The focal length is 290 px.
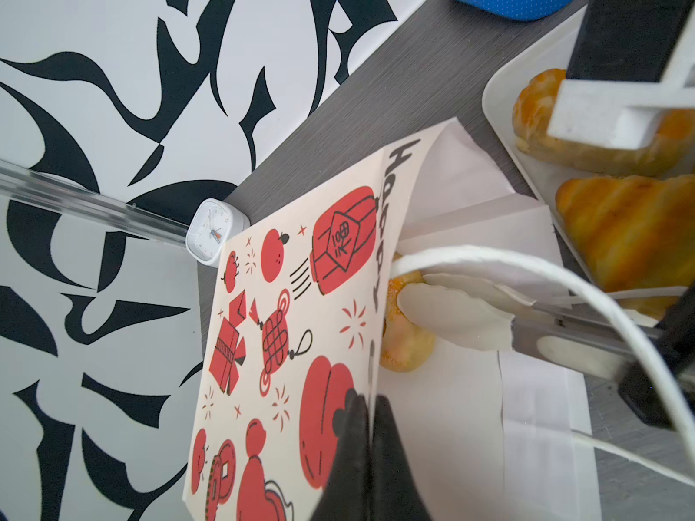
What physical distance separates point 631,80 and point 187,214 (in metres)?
0.659

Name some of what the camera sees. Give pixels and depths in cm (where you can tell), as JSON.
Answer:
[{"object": "white cord handle", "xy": [480, 253]}, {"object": "sugared golden toy doughnut", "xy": [406, 354]}, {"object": "flat-lying red-and-white paper bag", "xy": [300, 316], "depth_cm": 15.3}]

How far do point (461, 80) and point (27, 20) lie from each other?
0.475m

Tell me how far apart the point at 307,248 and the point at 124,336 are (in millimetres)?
456

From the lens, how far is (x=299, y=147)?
1.494ft

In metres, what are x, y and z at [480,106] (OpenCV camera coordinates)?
(0.139, -0.150, 0.288)

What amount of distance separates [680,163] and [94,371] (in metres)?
0.653

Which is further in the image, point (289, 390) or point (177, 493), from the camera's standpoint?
point (177, 493)

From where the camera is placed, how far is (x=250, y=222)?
485 millimetres

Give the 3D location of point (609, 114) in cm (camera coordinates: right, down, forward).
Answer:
(8.8, -4.6, 9.0)

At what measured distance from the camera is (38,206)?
1.531 ft

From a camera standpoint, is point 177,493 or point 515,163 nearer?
point 515,163

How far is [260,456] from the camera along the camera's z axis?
154 mm

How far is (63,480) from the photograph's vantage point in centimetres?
36.3

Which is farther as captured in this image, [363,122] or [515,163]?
[363,122]

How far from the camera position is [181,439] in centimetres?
46.6

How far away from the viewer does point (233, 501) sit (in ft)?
0.543

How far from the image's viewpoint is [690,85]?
75 mm
